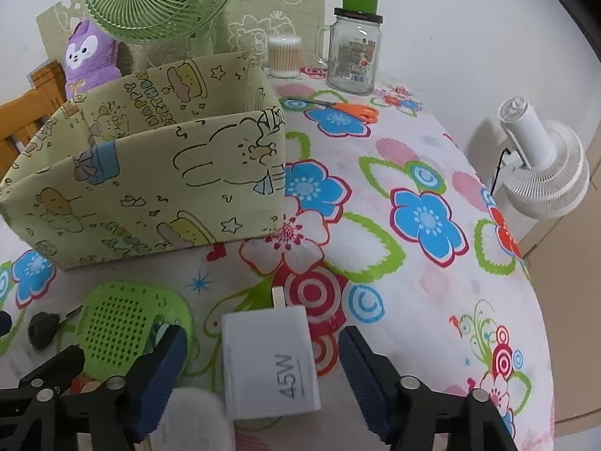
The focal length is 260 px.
### To get to the yellow cartoon-print fabric box at <168, 157>, must the white charger block at <270, 369> move right or left in the picture?
left

### Is the white charger block at <270, 369> wider than 90 millimeters across? Answer yes or no.
No.

